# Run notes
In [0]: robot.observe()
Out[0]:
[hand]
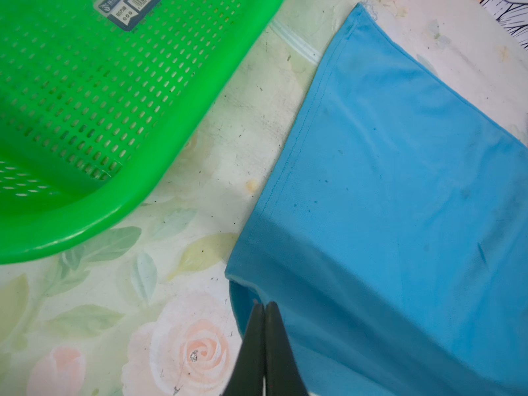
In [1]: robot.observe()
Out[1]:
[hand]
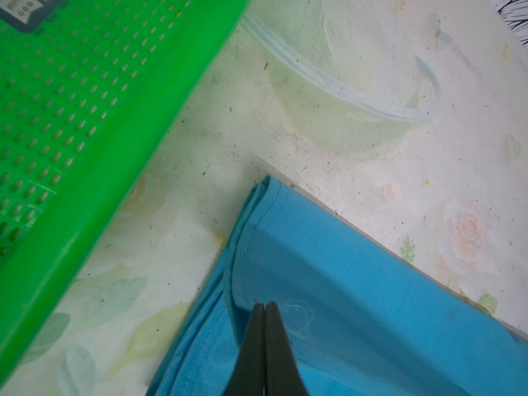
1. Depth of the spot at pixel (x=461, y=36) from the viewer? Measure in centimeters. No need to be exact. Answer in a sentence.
Measured from the camera, the spot at pixel (x=461, y=36) is 29 cm away.
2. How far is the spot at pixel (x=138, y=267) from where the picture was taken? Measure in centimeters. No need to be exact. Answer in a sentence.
Measured from the camera, the spot at pixel (x=138, y=267) is 16 cm away.
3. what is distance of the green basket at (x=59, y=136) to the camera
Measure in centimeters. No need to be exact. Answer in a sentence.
From the look of it, the green basket at (x=59, y=136) is 14 cm from the camera.
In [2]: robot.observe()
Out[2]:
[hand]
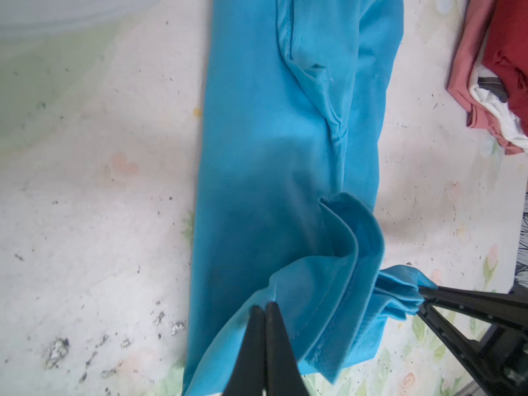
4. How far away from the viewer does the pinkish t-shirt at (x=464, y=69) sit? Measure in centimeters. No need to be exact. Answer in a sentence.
The camera is separated from the pinkish t-shirt at (x=464, y=69) by 28 cm.
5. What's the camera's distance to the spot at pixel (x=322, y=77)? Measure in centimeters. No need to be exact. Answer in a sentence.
The spot at pixel (x=322, y=77) sits 16 cm from the camera.
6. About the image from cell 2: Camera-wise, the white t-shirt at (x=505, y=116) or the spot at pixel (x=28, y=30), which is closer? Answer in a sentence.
From the camera's viewpoint, the closer of the white t-shirt at (x=505, y=116) and the spot at pixel (x=28, y=30) is the spot at pixel (x=28, y=30).
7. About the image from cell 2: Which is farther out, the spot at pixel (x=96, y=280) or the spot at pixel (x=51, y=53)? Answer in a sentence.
Of the pair the spot at pixel (x=96, y=280) and the spot at pixel (x=51, y=53), the one farther out is the spot at pixel (x=96, y=280).
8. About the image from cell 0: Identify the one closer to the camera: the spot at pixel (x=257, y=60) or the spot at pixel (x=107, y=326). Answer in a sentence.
Of the spot at pixel (x=257, y=60) and the spot at pixel (x=107, y=326), nearest the camera position is the spot at pixel (x=107, y=326).
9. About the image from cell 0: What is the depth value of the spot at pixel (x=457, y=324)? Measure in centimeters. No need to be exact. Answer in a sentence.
The scene depth at the spot at pixel (x=457, y=324) is 25 cm.
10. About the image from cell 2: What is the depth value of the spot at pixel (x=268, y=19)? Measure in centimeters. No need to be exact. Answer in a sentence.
In camera coordinates, the spot at pixel (x=268, y=19) has a depth of 16 cm.
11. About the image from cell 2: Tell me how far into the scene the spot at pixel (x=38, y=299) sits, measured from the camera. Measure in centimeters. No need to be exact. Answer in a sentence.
The distance between the camera and the spot at pixel (x=38, y=299) comes out to 13 cm.
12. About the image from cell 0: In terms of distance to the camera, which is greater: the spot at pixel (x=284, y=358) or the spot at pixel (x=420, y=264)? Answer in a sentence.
Of the two, the spot at pixel (x=284, y=358) and the spot at pixel (x=420, y=264), the farther is the spot at pixel (x=420, y=264).
